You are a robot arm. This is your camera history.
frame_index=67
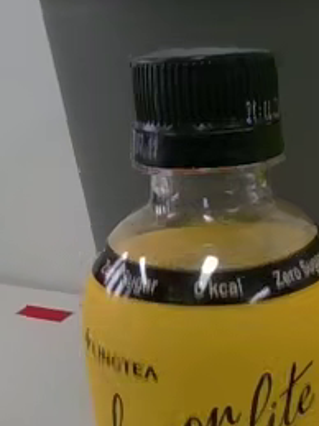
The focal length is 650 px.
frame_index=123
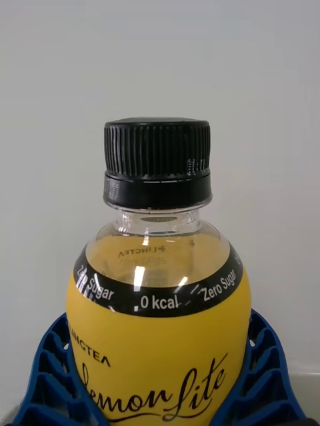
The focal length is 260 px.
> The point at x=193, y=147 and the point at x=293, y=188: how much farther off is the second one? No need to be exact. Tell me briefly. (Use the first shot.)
13 cm.
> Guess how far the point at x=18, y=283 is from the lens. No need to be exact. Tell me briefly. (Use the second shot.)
34 cm.
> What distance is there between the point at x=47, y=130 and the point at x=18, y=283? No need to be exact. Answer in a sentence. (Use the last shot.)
They're about 21 cm apart.
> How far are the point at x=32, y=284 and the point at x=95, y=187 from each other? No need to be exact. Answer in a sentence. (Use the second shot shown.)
I get 17 cm.
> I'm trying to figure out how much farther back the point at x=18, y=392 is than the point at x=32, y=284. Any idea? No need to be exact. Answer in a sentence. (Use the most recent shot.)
My estimate is 10 cm.
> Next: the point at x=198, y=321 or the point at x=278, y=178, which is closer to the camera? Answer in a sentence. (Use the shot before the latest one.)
It looks like the point at x=198, y=321 is nearer.
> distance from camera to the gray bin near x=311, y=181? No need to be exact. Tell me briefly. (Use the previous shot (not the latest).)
25 cm from the camera.
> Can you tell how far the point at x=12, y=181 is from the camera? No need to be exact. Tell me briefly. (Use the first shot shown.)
Depth: 55 cm.
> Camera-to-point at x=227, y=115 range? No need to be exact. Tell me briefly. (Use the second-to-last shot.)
Looks like 12 cm.
